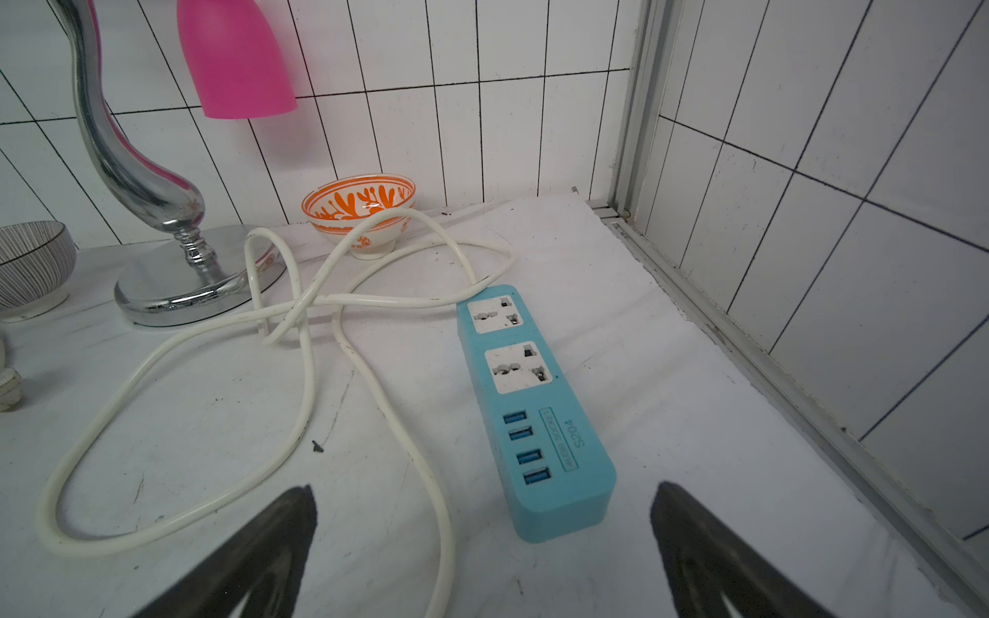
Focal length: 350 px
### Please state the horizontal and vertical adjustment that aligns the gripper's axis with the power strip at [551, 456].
Right by 1.3 in and down by 1.8 in.

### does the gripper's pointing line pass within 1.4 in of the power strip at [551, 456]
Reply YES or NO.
NO.

